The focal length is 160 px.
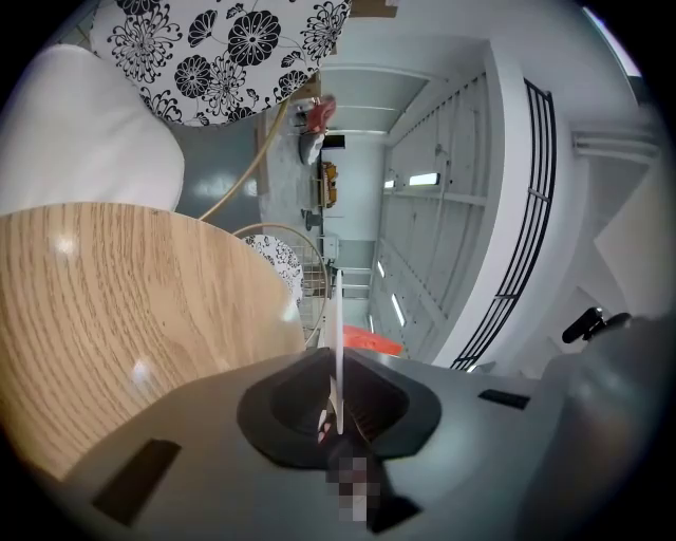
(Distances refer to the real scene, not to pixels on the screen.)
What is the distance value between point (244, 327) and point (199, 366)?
5.8 cm

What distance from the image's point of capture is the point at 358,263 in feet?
19.378

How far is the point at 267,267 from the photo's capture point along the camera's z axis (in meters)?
0.186

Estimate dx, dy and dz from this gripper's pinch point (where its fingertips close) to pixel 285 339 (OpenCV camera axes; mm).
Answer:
(-84, 53, 123)

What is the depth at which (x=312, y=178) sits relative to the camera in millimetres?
4251

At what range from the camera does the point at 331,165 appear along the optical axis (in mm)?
4678

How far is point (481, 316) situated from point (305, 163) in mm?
4466

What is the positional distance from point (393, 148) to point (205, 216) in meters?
6.085

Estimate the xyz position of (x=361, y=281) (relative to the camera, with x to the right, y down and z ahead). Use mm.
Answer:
(1002, 371, 5777)

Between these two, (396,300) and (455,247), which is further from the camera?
(396,300)

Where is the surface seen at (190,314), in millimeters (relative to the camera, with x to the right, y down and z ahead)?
(-91, 27, 79)

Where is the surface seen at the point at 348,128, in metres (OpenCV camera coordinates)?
(0.409, -4.276, 3.812)

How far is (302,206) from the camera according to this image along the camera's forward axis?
11.723 feet

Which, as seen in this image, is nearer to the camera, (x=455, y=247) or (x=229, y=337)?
(x=229, y=337)

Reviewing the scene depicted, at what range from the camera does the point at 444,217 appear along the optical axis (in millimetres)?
2311

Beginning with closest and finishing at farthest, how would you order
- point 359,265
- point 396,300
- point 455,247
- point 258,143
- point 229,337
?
point 229,337, point 258,143, point 455,247, point 396,300, point 359,265

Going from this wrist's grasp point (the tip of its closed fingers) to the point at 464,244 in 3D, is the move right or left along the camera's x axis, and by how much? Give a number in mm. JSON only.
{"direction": "right", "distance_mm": 1831}

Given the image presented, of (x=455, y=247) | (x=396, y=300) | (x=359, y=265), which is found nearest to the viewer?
(x=455, y=247)

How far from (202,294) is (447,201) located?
307.1cm

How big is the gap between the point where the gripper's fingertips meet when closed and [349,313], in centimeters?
582.2

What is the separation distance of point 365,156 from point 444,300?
4811 millimetres

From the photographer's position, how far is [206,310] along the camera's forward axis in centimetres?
9.3

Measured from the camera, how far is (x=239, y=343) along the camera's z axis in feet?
0.409

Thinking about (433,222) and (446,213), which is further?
(433,222)

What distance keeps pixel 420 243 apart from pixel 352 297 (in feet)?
10.935

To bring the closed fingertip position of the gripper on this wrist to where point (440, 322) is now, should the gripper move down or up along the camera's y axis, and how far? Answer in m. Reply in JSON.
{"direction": "down", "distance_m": 0.760}

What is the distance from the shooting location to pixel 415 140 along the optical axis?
9.590 feet
